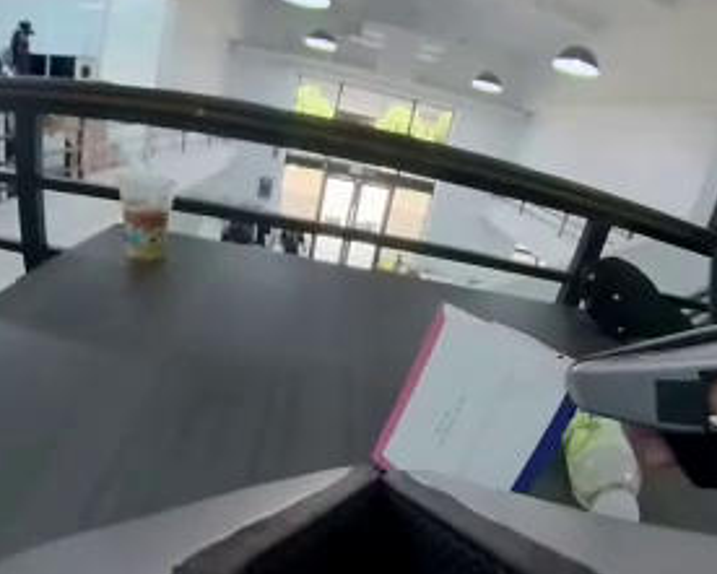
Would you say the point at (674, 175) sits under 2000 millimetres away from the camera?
no
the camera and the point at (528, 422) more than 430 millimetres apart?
no
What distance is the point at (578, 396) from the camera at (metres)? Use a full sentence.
The range from the camera to the point at (578, 396) is 0.188 metres.
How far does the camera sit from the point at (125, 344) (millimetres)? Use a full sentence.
The distance from the camera to the point at (125, 344) is 409 millimetres.
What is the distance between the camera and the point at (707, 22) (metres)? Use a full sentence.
The point at (707, 22) sits 2.977 metres from the camera.
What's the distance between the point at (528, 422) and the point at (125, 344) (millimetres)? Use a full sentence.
As the crow flies, the point at (528, 422) to the point at (125, 344) is 411 millimetres.
